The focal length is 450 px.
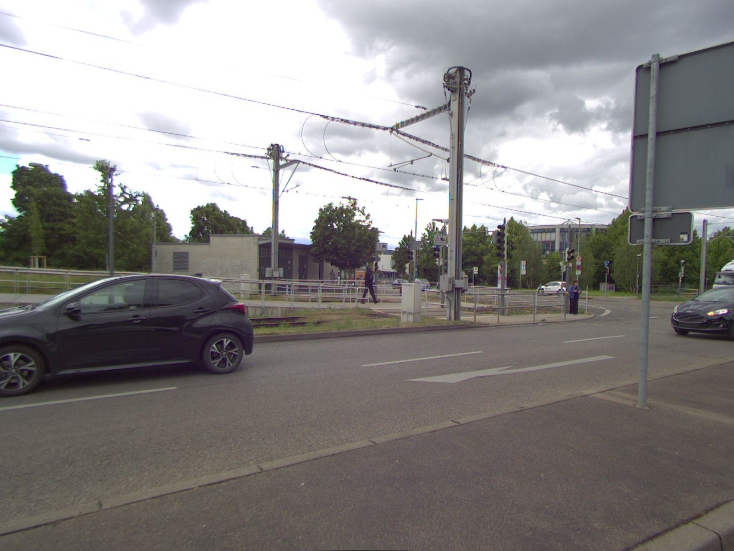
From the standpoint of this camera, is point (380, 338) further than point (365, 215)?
No

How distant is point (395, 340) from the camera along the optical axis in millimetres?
10252

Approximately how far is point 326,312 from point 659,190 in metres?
12.7

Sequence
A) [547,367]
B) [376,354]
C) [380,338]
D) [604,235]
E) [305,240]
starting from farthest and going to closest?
[604,235]
[305,240]
[380,338]
[376,354]
[547,367]

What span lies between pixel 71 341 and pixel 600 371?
7.76 meters

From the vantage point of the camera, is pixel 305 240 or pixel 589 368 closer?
pixel 589 368

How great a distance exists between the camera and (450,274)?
1497 centimetres

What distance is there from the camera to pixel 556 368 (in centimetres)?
748

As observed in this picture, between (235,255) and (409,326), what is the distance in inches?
830

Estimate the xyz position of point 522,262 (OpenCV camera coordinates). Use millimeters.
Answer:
(19730, -1517, 57480)

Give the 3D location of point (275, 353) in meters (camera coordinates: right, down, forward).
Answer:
(-1.68, 1.38, 8.27)

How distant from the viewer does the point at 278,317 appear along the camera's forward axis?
53.0 ft

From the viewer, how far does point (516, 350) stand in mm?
9150

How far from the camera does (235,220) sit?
62.1m

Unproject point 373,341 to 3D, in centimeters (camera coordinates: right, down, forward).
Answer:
(14, 140, 997)

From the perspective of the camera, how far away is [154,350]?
645 centimetres

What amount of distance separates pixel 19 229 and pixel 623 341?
39.0 metres

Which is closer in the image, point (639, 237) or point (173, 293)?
point (639, 237)

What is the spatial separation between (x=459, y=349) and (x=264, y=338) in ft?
13.3

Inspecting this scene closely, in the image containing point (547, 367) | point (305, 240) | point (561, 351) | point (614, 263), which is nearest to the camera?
point (547, 367)

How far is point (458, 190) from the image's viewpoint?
1500 centimetres

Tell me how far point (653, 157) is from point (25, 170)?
44.6 metres

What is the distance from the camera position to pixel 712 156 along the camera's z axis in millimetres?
4632
